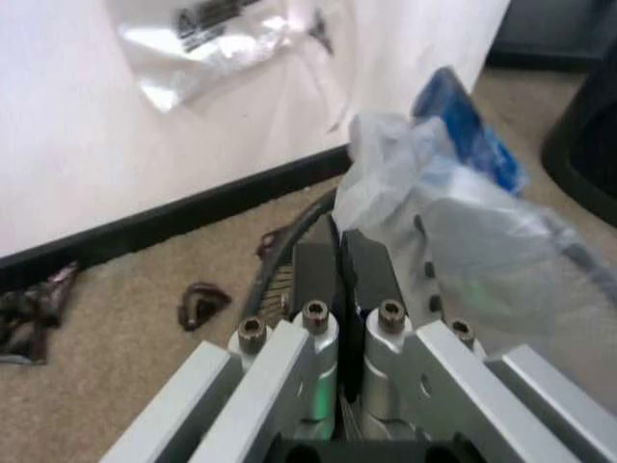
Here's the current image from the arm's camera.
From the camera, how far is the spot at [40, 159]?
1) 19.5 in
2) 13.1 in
2
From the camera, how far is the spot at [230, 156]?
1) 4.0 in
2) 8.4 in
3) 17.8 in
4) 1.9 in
3
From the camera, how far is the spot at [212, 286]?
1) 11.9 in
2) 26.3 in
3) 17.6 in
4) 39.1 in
3
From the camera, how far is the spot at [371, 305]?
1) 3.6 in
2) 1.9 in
1
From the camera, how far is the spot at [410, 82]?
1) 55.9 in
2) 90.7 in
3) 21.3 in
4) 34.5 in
3
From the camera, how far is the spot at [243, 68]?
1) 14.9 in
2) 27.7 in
1
